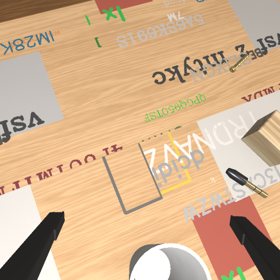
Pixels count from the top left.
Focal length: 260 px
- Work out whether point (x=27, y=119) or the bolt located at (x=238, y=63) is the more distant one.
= bolt located at (x=238, y=63)
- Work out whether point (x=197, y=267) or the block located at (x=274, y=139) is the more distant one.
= block located at (x=274, y=139)
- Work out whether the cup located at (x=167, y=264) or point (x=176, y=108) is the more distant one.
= point (x=176, y=108)
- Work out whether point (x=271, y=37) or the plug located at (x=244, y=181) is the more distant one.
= point (x=271, y=37)
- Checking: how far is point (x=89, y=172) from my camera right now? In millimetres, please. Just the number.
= 292
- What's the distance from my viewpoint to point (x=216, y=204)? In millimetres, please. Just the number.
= 304
